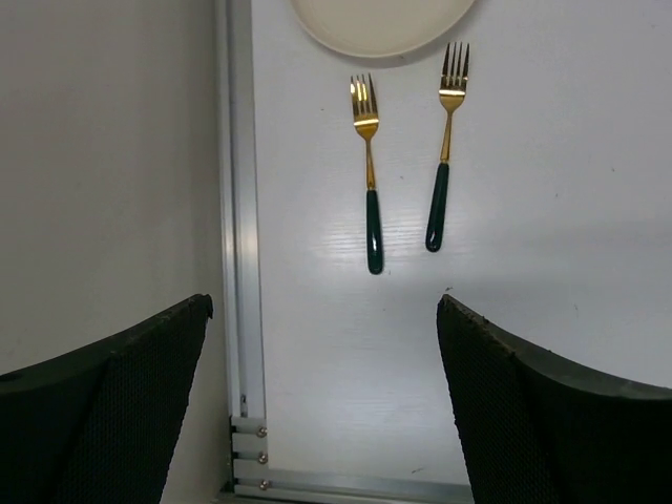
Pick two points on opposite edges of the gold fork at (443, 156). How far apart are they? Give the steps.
Physical size ≈ 19.8 cm
Endpoints: (431, 251), (459, 43)
Size in pixels = √((459 − 431)² + (251 − 43)²) = 210 px
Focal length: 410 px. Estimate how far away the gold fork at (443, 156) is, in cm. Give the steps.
Depth = focal length × physical size ÷ size in pixels = 410 × 19.8 ÷ 210 = 38.7 cm
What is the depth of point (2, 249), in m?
0.240
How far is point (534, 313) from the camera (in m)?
0.374
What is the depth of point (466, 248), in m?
0.387
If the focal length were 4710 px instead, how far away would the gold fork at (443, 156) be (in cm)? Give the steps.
Depth = focal length × physical size ÷ size in pixels = 4710 × 19.8 ÷ 210 = 444.1 cm
